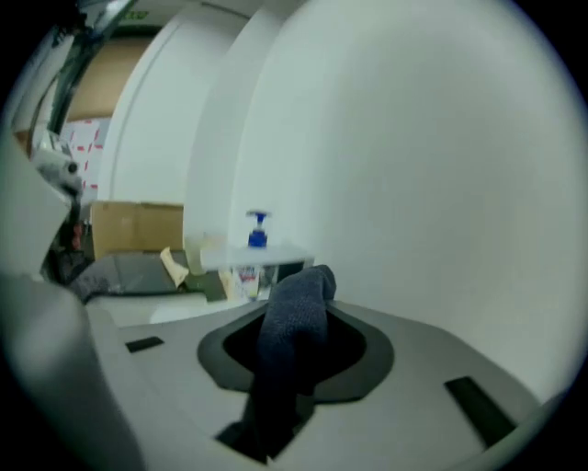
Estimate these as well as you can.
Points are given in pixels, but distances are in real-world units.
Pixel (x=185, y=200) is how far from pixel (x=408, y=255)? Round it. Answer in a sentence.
Taking depth into account, pixel (x=408, y=255) and pixel (x=185, y=200) are 68 centimetres apart.
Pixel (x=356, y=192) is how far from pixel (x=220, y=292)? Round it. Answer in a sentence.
Taking depth into account, pixel (x=220, y=292) and pixel (x=356, y=192) are 35 centimetres apart.
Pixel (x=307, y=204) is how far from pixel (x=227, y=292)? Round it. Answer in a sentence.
Taking depth into account, pixel (x=227, y=292) and pixel (x=307, y=204) are 26 centimetres apart.
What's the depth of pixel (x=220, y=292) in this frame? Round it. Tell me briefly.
The distance between the lens and pixel (x=220, y=292) is 30 centimetres.
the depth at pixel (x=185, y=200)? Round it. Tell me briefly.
Pixel (x=185, y=200) lies at roughly 48 centimetres from the camera.
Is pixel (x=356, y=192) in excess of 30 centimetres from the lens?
no
